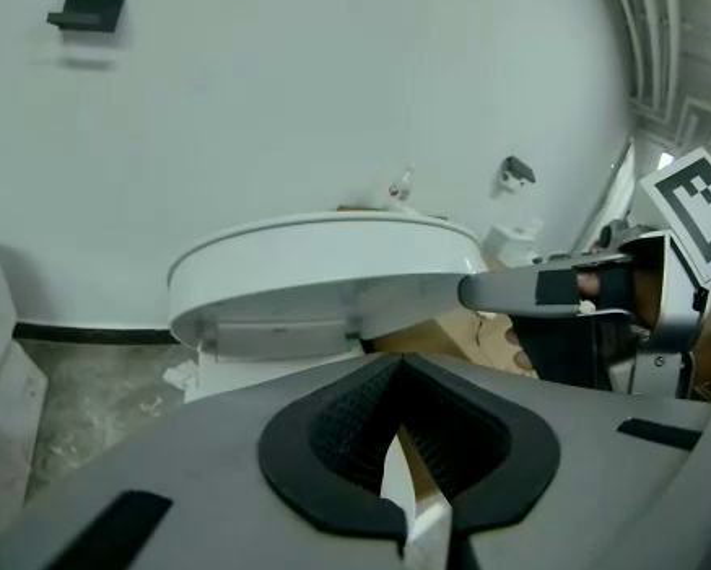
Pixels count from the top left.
* **farther one between point (298, 111) and point (381, 163):** point (381, 163)
* **farther one between point (233, 30) and point (617, 267):** point (233, 30)
* **farther one between point (230, 111) and point (544, 230):** point (544, 230)
* **distance between point (233, 30) and point (381, 163):** 60 centimeters
* **point (430, 116) depth estimate:** 72 centimeters
